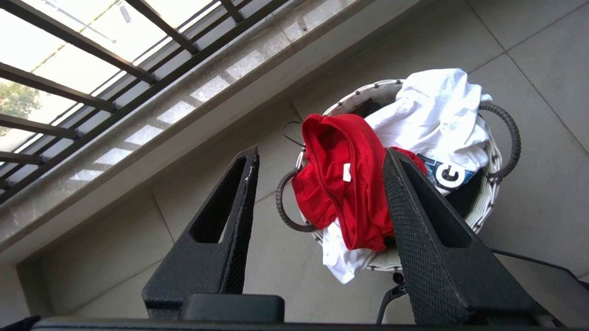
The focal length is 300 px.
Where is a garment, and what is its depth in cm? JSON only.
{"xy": [430, 123], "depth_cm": 54.8}
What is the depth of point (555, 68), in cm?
84.3
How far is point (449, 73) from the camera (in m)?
0.543
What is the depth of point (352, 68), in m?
0.976
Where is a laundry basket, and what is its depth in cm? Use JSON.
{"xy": [381, 91], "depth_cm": 61.4}
